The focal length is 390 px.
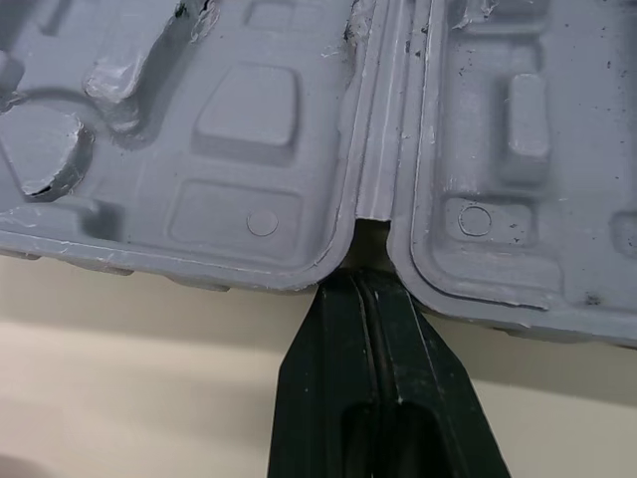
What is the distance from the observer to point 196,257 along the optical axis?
0.289 feet

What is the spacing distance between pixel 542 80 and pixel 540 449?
9.2cm

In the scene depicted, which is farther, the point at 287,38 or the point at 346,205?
the point at 287,38

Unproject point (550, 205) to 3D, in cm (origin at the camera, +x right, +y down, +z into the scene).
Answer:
(5.6, -0.8, 9.4)

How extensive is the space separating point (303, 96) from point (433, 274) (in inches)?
2.57

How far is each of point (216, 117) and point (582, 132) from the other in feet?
0.322

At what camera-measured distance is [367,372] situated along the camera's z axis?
0.060 meters

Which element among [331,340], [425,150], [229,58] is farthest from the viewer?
[229,58]

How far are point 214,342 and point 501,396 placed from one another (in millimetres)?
68

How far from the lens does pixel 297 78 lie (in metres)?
0.114

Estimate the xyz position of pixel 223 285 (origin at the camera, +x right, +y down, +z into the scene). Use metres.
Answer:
(-0.022, 0.010, 0.087)

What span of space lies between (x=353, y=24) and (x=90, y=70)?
76 millimetres

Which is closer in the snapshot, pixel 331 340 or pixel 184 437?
pixel 331 340

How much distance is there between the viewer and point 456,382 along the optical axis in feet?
0.198

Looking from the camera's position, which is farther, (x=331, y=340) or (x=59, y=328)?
(x=59, y=328)

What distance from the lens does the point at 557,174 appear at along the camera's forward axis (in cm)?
9.6

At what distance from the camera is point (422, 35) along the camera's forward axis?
99 millimetres

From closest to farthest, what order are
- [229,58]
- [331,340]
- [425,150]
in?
[331,340]
[425,150]
[229,58]

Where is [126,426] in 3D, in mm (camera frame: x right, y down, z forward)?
(-49, 47, 97)

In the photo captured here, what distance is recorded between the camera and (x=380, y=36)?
99 millimetres

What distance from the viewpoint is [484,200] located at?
94mm

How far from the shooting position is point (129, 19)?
116 millimetres

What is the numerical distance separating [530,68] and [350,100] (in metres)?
0.052
